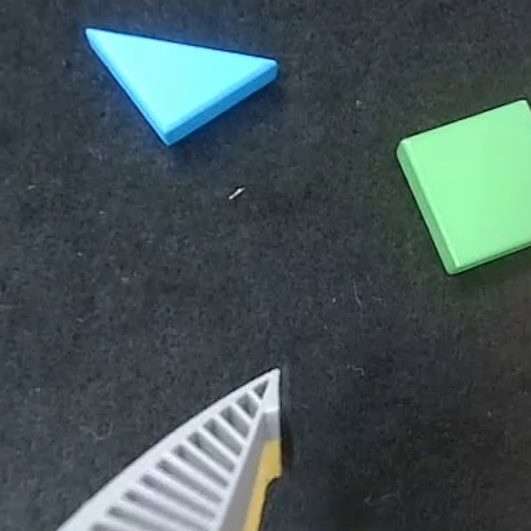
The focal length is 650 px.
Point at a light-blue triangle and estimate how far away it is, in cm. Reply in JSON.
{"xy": [182, 79], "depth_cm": 16.2}
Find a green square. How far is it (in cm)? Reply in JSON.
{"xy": [490, 182], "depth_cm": 16.1}
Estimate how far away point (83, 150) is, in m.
0.162
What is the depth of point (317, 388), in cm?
15.4
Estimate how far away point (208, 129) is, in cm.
16.6
